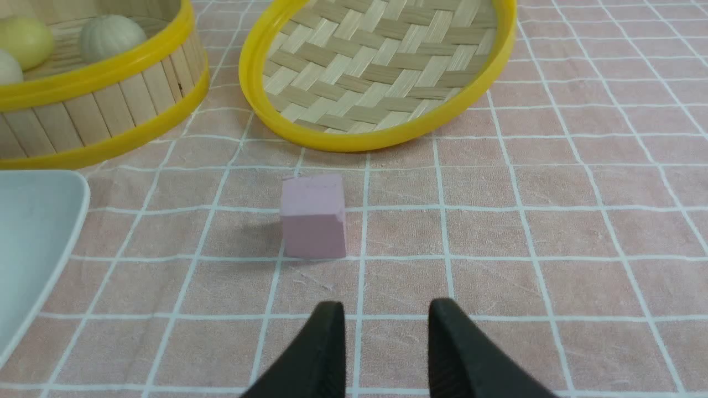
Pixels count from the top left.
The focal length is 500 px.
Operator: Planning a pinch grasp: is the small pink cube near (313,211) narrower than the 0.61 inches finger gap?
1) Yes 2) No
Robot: 2)
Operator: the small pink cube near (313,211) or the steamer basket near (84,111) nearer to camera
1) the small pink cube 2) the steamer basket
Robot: 1)
